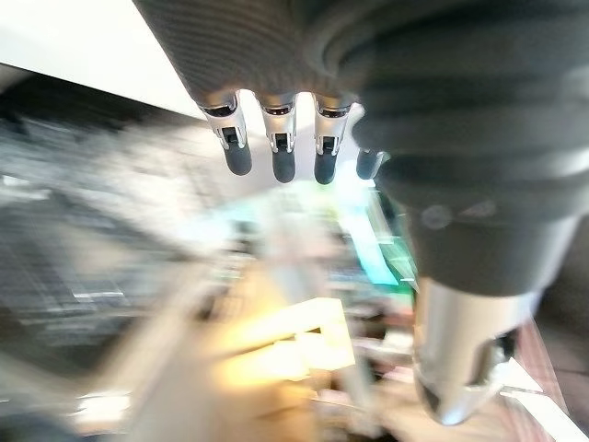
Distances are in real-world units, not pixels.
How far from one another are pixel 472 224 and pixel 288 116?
0.315 ft

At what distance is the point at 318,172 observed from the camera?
0.615ft

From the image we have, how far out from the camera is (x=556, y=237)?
2.51 inches

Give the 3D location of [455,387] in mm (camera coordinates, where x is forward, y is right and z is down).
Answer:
(90, 48, 46)

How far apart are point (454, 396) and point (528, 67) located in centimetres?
8.9

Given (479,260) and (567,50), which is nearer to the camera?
(567,50)

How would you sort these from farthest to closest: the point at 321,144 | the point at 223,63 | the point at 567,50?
1. the point at 321,144
2. the point at 223,63
3. the point at 567,50

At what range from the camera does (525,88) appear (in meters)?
0.04

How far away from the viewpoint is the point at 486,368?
0.274 feet

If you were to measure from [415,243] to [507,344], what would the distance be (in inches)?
1.76

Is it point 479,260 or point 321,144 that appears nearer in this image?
point 479,260

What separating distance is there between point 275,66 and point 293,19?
2.3cm

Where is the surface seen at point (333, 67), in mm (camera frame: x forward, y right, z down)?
(67, 8, -39)

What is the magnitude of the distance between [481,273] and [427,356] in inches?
1.32

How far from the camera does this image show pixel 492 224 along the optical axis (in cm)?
6.1

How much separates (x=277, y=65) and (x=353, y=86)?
0.03 m

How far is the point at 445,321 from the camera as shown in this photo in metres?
0.09

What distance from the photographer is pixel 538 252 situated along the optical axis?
0.07 m

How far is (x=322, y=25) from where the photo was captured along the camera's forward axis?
5.2 cm

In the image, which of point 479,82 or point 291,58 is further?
point 291,58

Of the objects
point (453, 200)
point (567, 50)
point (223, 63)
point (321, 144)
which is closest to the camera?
point (567, 50)

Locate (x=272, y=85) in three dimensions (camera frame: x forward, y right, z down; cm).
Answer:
(9.2, -0.9, -4.9)

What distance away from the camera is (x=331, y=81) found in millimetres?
80
